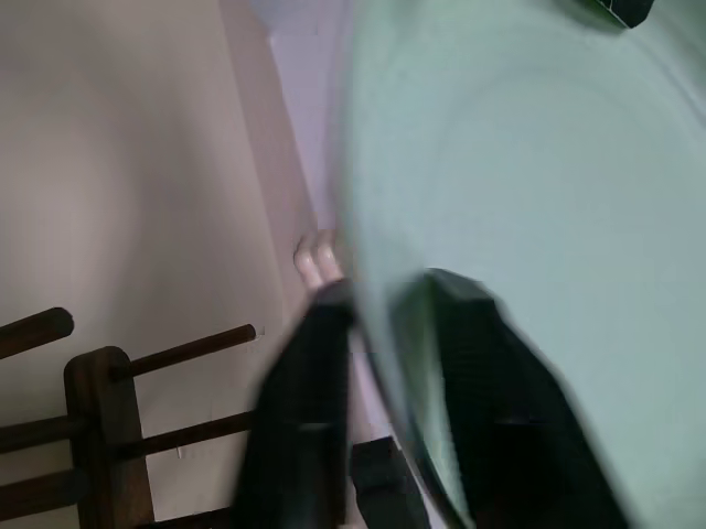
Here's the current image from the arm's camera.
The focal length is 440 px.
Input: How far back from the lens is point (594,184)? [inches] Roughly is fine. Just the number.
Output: 6
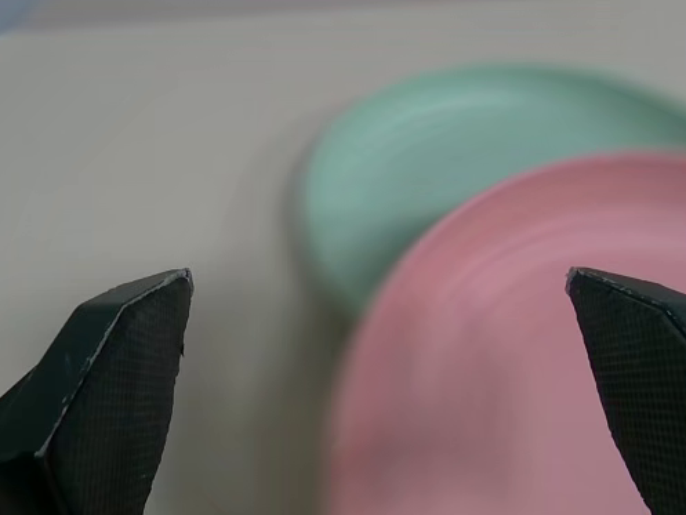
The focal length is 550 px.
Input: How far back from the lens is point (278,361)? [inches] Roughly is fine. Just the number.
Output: 7
